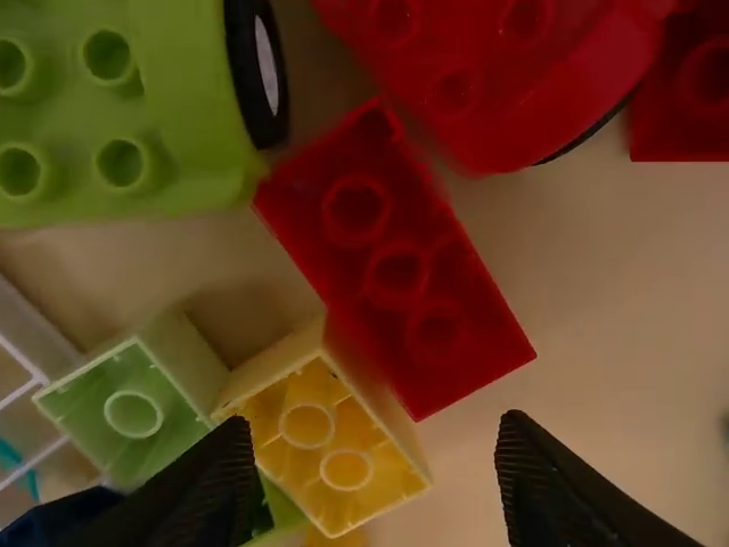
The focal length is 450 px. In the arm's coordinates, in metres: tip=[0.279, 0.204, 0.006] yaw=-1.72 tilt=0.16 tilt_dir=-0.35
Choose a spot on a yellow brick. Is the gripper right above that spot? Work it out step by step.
Yellow brick: pixel (328, 438)
Spot straight below the gripper: (374, 409)
Offset right in the image ≈ -0.011 m
Offset up in the image ≈ -0.009 m
Image right, in the arm's axes = (cos(yaw), sin(yaw)) = (cos(-1.72), sin(-1.72)) = (-0.149, -0.989)
Image up, in the arm's axes = (-sin(yaw), cos(yaw)) = (0.989, -0.149)
Move = offset right × image right + offset up × image up = -0.011 × (-0.149, -0.989) + (-0.009) × (0.989, -0.149) = (-0.007, 0.012) m
New position = tip + move = (0.279, 0.204) + (-0.007, 0.012) = (0.272, 0.216) m
Distance to move = √((-0.007)² + 0.012²) = 0.014 m
Lined up (within 0.02 m)? 0.014 < 0.02, so yes
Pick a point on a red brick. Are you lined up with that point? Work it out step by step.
Red brick: pixel (393, 268)
Spot straight below the gripper: (374, 409)
Offset right in the image ≈ 0.005 m
Offset up in the image ≈ 0.034 m
Image right, in the arm's axes = (cos(yaw), sin(yaw)) = (cos(-1.72), sin(-1.72)) = (-0.149, -0.989)
Image up, in the arm's axes = (-sin(yaw), cos(yaw)) = (0.989, -0.149)
Move = offset right × image right + offset up × image up = 0.005 × (-0.149, -0.989) + 0.034 × (0.989, -0.149) = (0.033, -0.010) m
New position = tip + move = (0.279, 0.204) + (0.033, -0.010) = (0.312, 0.194) m
Distance to move = √(0.033² + (-0.010)²) = 0.034 m
Lined up (within 0.02 m)? 0.034 ≥ 0.02, so no
